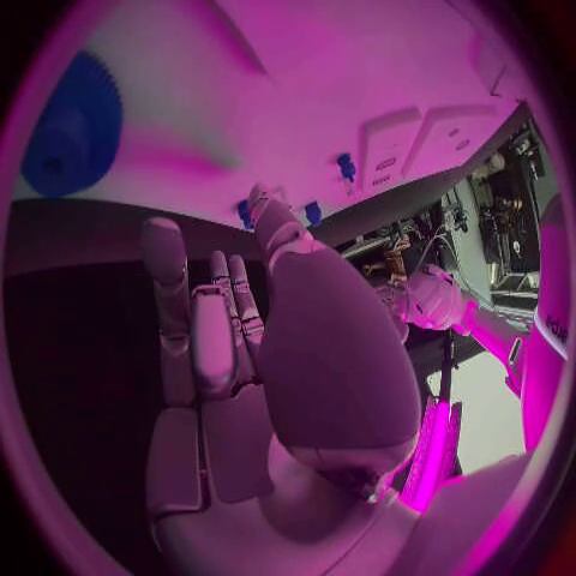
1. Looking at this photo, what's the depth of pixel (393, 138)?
9.9 centimeters.
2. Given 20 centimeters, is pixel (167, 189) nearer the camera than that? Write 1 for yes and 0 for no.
1
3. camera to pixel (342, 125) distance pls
9.2 centimeters.
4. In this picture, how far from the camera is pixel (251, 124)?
7.6 centimeters.
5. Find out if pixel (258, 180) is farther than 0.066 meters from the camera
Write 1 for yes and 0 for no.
1
